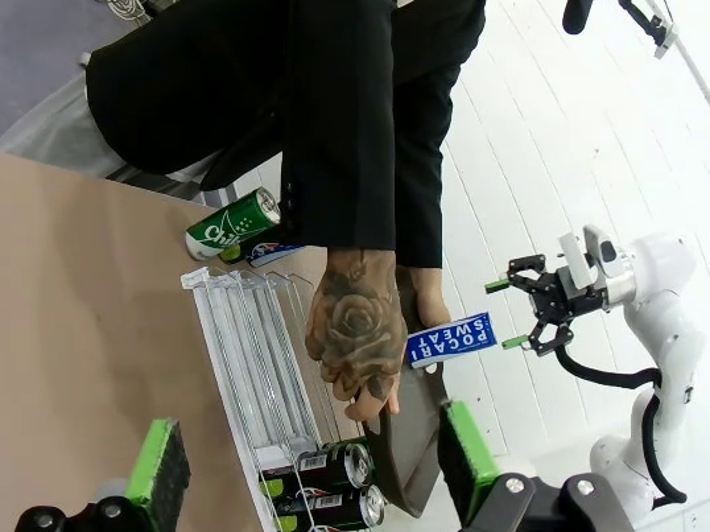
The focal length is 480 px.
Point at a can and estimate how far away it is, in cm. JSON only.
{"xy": [255, 213], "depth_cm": 58.2}
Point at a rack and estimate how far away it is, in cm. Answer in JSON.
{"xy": [252, 313], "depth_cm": 70.7}
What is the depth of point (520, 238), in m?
1.977
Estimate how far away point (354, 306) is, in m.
0.421
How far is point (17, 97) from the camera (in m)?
1.366
